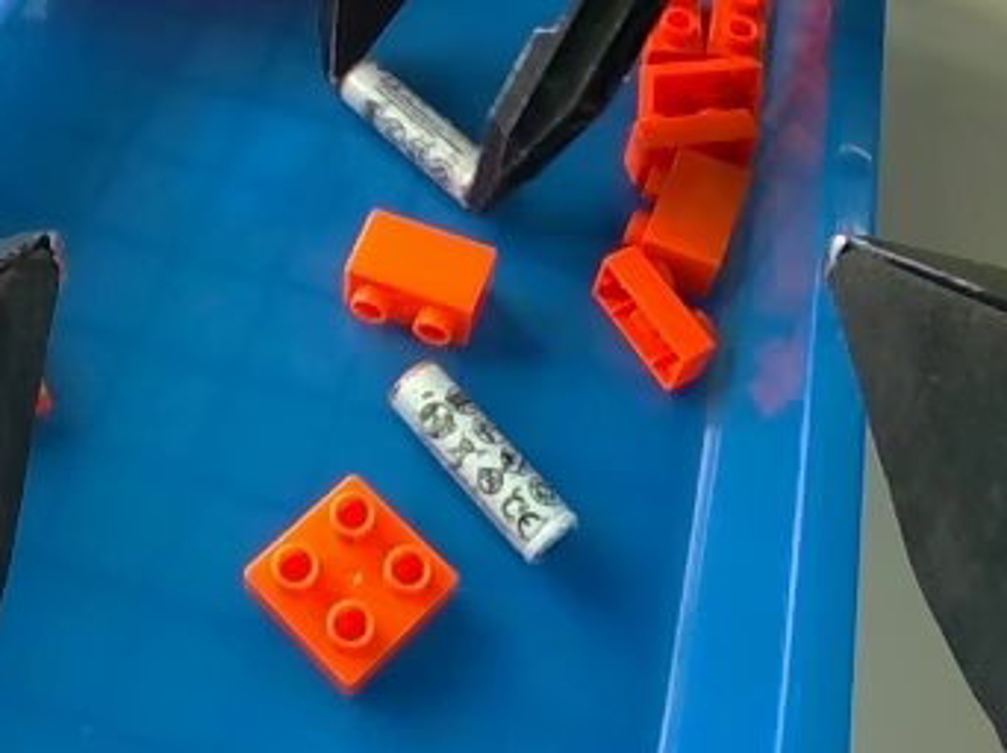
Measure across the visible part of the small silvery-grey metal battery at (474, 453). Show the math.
Actual span: about 4.4 cm
Edges: (404, 374), (555, 543)
Apparent span = sqrt((555 - 404)^2 + (543 - 374)^2) = 227 px
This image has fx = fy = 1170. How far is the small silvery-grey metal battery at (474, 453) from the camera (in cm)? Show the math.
Depth = focal length * actual span / apparent span = 1170 * 4.4 / 227 = 22.7 cm
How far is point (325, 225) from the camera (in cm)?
27.5
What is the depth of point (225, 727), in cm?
20.9
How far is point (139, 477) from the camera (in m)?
0.24
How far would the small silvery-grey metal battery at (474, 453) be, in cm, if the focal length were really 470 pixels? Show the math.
Depth = focal length * actual span / apparent span = 470 * 4.4 / 227 = 9.1 cm
